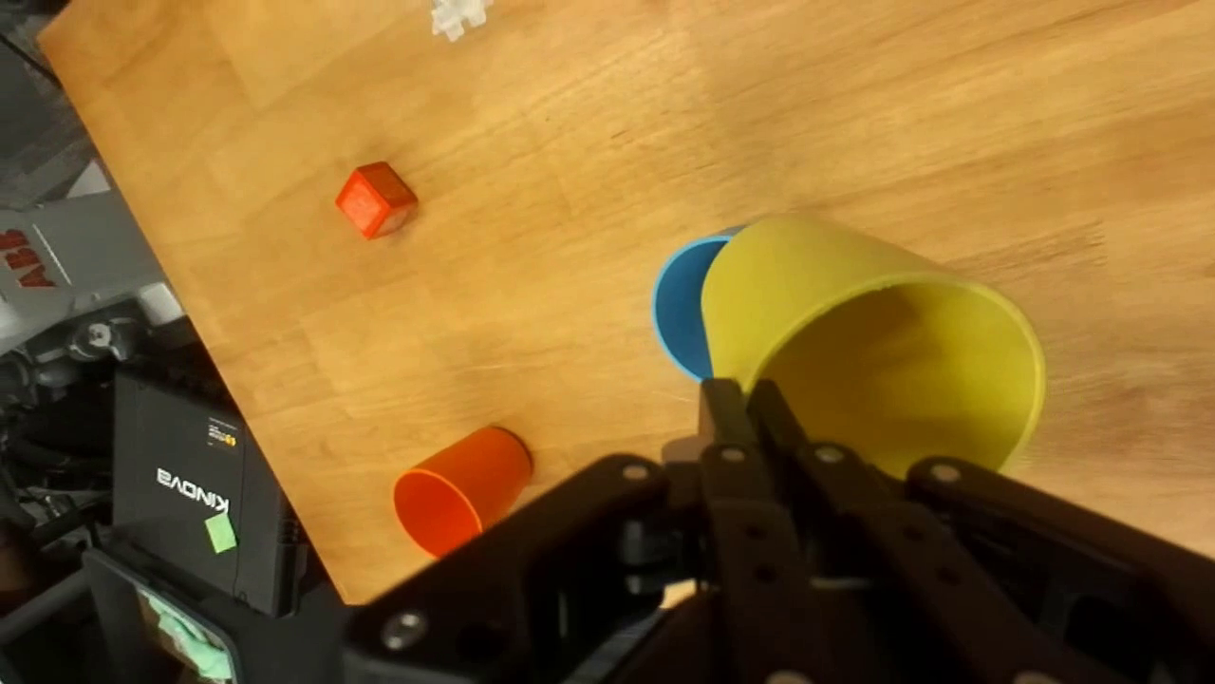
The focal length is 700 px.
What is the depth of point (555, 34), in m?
0.397
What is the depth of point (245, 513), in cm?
149.0
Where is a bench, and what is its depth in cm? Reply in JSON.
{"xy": [588, 124], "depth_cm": 40.9}
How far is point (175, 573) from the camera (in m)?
1.635
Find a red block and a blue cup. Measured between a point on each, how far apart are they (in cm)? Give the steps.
Red block: pixel (377, 200), depth ≈ 46.4 cm
Blue cup: pixel (679, 313), depth ≈ 35.4 cm
Offset in the image plane ≈ 20.6 cm
Depth offset = 46.4 - 35.4 = 11.0 cm
Straight-line distance = √(offset in the image plane² + depth offset²) = √(20.6² + 11.0²) = 23.4 cm
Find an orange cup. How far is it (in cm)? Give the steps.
Position in the image: (493, 465)
Edges: (402, 527), (528, 451)
Size in the image = √((528 - 402)² + (527 - 451)²) = 147 px
Real size ≈ 10.4 cm
Distance from the camera = focal length · real size / size in the image = 700 · 10.4 / 147 = 49.5 cm
